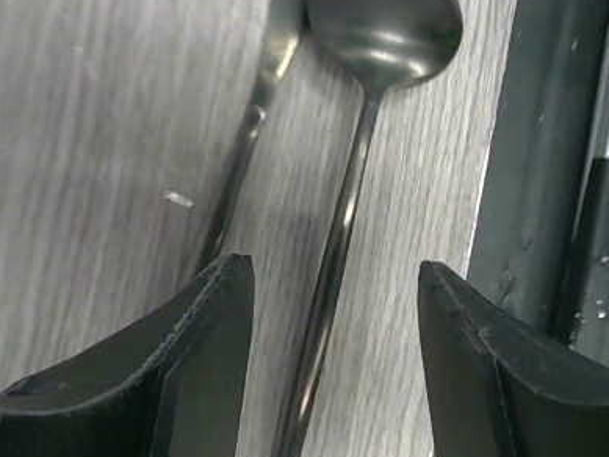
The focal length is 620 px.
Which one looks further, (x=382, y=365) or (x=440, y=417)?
(x=382, y=365)

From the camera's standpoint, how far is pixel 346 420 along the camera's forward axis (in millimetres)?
200

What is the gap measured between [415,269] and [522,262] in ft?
0.165

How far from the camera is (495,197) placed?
21.9cm

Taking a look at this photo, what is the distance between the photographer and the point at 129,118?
187 mm

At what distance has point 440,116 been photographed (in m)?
0.198

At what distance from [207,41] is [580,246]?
14.5 centimetres

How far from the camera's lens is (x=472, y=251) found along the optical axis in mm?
219

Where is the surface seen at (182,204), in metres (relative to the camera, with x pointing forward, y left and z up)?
(0.190, 0.037, 0.008)

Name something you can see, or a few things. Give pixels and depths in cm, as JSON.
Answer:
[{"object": "thin glossy spoon", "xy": [382, 13], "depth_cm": 18.4}]

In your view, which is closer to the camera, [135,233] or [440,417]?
[440,417]

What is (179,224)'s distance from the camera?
0.190 m

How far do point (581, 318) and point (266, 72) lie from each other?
0.444 feet

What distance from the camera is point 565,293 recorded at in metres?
0.216

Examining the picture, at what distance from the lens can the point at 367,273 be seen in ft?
0.650

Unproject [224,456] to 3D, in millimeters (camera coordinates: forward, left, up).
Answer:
(117, 15, -42)

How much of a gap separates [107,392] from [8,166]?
0.132 m

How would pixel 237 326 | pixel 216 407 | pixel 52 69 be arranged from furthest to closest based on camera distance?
pixel 52 69 → pixel 237 326 → pixel 216 407
